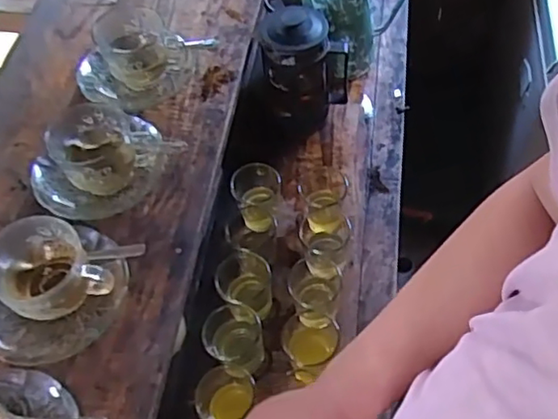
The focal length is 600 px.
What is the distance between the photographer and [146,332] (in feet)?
1.863

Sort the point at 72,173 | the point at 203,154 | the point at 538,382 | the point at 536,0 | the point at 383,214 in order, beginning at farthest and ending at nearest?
the point at 536,0
the point at 383,214
the point at 203,154
the point at 72,173
the point at 538,382

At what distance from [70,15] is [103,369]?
682 mm

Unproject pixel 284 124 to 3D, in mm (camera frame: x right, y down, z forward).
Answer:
(9, -120, 829)

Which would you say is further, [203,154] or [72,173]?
[203,154]

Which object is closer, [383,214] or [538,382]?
[538,382]

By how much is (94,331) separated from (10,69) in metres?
0.587

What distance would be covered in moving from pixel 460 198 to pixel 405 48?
732 millimetres

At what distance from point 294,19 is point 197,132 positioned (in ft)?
0.616

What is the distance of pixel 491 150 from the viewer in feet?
5.122

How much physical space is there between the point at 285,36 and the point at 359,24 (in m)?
0.163

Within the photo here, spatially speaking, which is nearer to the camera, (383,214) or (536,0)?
(383,214)

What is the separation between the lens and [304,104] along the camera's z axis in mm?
825

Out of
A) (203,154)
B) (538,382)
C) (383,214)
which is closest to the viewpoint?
(538,382)

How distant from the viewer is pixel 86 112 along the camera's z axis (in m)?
0.625

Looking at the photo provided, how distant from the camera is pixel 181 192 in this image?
645mm

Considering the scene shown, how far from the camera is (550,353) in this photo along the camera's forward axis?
0.910ft

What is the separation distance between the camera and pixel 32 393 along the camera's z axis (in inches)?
21.11

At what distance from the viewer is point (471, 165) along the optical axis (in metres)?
1.566

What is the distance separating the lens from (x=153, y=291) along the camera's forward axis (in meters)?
0.589

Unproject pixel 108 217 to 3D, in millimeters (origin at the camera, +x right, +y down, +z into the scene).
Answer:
(-169, 7, 617)

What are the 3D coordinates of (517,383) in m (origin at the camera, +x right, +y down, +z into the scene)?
(0.123, 0.089, 0.303)

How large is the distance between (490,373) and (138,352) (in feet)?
1.096
